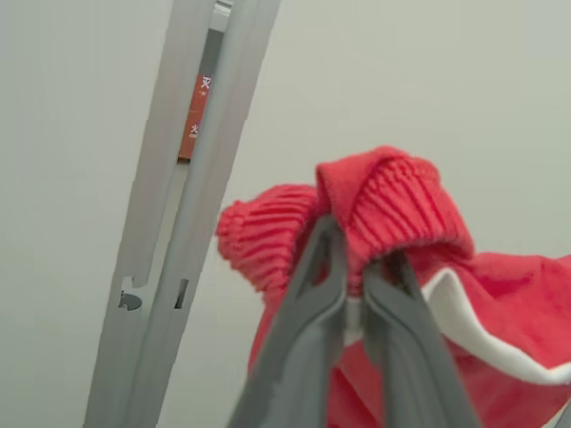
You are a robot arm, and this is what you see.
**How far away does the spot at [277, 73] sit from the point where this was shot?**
Estimated at 427 millimetres.

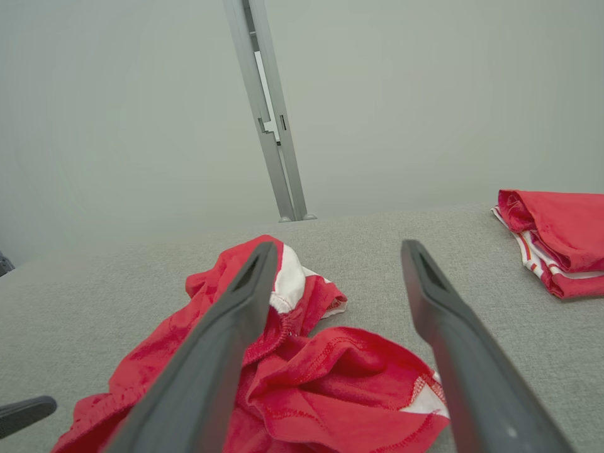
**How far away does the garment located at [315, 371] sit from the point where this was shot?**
Estimated at 203 millimetres.

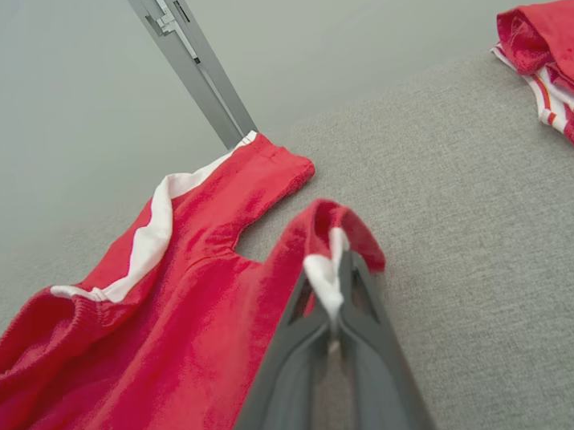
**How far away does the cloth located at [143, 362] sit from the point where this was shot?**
Estimated at 225 millimetres.

